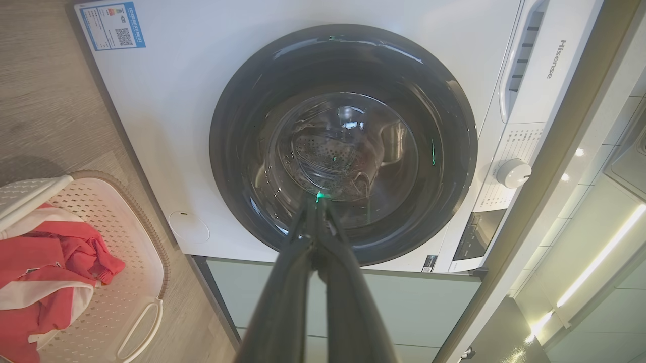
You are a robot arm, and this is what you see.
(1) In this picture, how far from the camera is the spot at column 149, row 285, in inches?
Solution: About 18.3 inches from the camera.
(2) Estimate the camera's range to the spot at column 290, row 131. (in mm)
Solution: That's 478 millimetres.
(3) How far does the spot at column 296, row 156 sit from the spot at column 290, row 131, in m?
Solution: 0.056 metres
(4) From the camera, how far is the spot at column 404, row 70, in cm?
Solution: The spot at column 404, row 70 sits about 34.3 centimetres away.
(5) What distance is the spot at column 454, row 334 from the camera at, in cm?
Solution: It's roughly 79.0 centimetres from the lens.
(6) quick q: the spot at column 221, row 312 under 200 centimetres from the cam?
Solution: yep
